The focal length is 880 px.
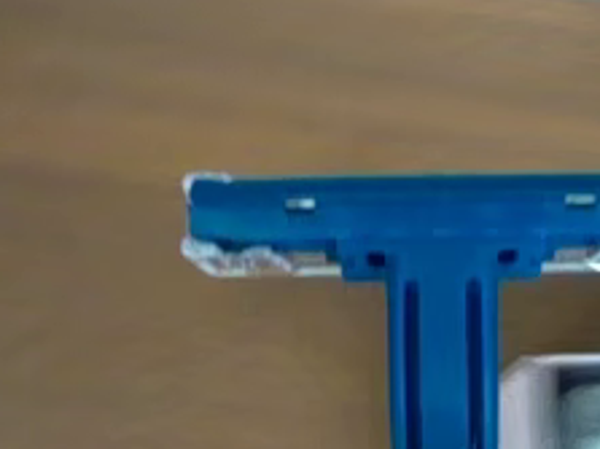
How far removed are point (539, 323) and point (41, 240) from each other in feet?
0.824

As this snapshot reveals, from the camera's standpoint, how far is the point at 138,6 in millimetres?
506

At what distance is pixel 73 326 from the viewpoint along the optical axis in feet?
1.444

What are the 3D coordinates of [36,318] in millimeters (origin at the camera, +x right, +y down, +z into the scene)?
(-123, 46, 442)

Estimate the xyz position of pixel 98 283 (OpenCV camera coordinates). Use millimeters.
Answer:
(-95, 30, 448)

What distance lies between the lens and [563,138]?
1.561 feet

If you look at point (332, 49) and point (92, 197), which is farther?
point (332, 49)

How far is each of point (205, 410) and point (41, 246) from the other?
0.116m

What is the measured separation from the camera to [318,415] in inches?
16.59

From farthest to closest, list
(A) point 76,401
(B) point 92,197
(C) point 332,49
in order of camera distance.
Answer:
(C) point 332,49 > (B) point 92,197 > (A) point 76,401

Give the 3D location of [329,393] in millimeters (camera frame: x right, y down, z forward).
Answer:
(15, 83, 425)

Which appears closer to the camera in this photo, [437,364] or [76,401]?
[437,364]

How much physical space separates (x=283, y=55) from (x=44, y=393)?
0.215 metres

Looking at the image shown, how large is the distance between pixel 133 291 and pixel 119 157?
0.073 metres

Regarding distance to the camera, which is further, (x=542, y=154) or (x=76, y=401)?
(x=542, y=154)

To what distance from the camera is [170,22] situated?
503 millimetres

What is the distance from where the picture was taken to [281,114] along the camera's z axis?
0.482 m

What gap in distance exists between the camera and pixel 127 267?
1.479 feet

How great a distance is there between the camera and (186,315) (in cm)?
44.1

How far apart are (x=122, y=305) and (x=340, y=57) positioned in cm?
17.8

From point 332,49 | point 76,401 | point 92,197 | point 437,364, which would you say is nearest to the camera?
point 437,364

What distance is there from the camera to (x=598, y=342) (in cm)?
43.2

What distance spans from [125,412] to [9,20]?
8.75 inches
